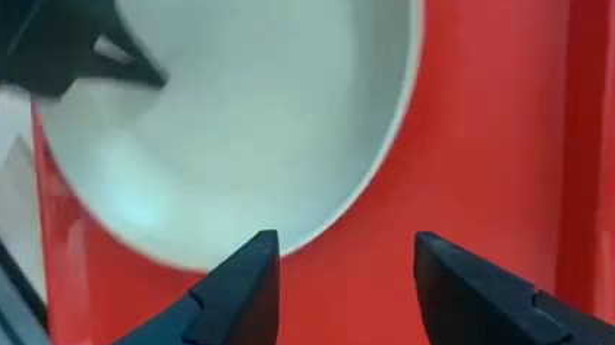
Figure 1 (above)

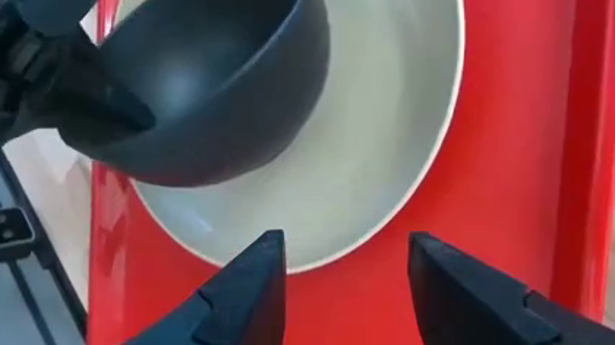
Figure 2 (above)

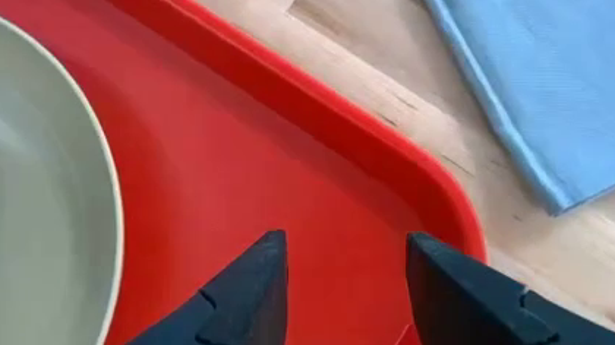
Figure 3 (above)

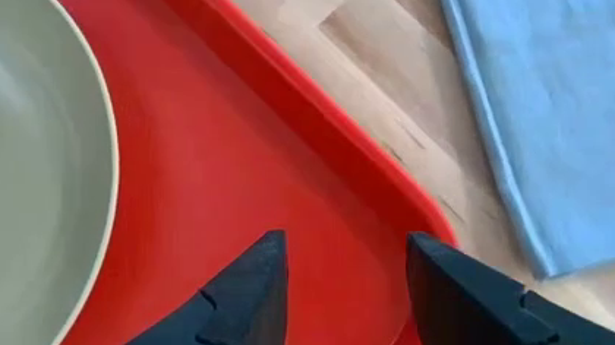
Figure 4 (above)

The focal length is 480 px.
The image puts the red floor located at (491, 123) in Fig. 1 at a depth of 21.9 cm.
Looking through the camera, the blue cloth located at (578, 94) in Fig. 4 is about 25.1 cm away.
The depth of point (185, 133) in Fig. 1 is 29.5 cm.
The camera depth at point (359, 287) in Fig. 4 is 24.2 cm.
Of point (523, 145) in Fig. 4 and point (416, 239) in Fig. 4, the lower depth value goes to point (416, 239) in Fig. 4.
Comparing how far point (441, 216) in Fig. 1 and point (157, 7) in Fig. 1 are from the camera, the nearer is point (441, 216) in Fig. 1.
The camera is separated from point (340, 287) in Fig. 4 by 24.2 cm.
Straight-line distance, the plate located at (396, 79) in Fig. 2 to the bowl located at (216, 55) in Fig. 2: 11.1 cm.
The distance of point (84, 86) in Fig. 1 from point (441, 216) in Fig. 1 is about 23.2 cm.
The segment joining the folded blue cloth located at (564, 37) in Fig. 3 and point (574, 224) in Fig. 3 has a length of 9.7 cm.
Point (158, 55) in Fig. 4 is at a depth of 25.6 cm.
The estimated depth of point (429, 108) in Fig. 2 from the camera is 24.0 cm.
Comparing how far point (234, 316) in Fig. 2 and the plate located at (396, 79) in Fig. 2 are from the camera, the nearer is point (234, 316) in Fig. 2.
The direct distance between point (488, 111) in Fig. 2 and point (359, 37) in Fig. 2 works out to 8.4 cm.
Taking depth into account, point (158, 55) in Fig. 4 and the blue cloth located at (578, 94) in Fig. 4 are 22.5 cm apart.
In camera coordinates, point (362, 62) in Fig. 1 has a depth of 23.9 cm.
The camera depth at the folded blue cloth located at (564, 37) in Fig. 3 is 24.6 cm.
